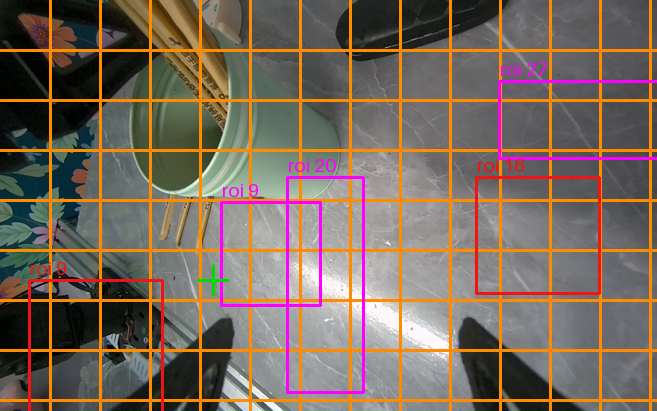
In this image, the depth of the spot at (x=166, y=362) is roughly 0.374 m.
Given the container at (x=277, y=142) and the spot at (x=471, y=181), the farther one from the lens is the spot at (x=471, y=181).
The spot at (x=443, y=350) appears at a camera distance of 0.226 m.
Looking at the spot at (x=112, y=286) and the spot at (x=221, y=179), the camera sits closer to the spot at (x=221, y=179).
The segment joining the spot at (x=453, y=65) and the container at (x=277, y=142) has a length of 0.194 m.
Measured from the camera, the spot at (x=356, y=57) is 0.254 m away.
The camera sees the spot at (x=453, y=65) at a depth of 0.233 m.
